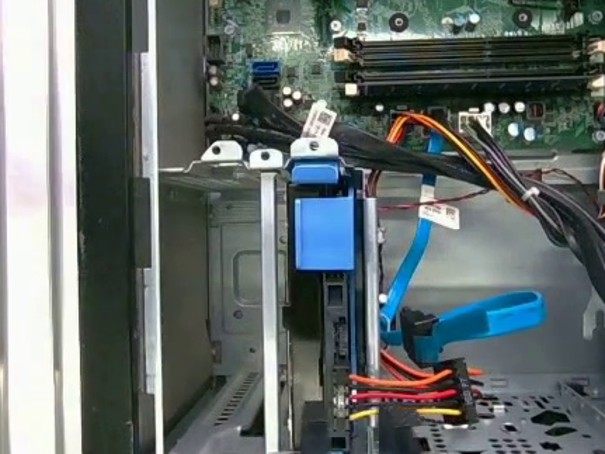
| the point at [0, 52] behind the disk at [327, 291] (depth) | 17 centimetres. |
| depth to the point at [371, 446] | 21 centimetres. |
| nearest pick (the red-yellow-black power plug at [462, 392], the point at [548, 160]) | The red-yellow-black power plug at [462, 392]. |
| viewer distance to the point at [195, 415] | 27 centimetres. |
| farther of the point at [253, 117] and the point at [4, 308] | The point at [4, 308]. |
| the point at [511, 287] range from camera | 35 centimetres. |
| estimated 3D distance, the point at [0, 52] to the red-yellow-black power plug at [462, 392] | 37 centimetres. |
